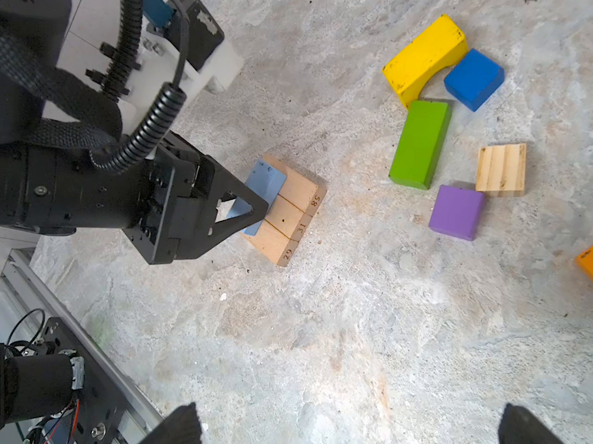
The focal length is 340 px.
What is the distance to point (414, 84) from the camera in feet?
0.808

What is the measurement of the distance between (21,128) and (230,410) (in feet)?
0.821

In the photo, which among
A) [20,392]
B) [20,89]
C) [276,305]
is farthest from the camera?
[20,392]

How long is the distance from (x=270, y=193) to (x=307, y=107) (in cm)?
9.3

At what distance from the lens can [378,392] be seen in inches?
9.28

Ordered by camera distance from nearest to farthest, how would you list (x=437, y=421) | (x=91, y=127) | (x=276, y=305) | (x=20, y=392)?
(x=91, y=127) → (x=437, y=421) → (x=276, y=305) → (x=20, y=392)

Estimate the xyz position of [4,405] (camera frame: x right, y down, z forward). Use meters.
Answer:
(-0.283, 0.169, 0.374)

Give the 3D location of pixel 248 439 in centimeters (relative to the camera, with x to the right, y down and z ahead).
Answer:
(-3.9, 17.5, 29.2)

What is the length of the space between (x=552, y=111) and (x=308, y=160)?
199 millimetres

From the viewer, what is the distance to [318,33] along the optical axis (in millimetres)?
351

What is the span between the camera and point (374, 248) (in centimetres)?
26.2

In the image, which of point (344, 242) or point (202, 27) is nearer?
point (202, 27)

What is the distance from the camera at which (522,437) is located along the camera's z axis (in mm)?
70

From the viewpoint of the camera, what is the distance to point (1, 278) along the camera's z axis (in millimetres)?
652

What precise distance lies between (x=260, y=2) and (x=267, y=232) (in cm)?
27.2

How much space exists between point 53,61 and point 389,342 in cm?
23.5

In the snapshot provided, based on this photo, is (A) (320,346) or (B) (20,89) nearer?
(B) (20,89)

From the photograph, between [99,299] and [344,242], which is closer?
[344,242]

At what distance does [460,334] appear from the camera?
0.211 meters

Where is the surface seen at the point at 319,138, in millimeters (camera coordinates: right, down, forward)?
(24, -72, 320)

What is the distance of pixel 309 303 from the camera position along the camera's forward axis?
28.7cm

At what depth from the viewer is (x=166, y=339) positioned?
0.382 metres

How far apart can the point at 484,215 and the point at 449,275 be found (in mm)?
47
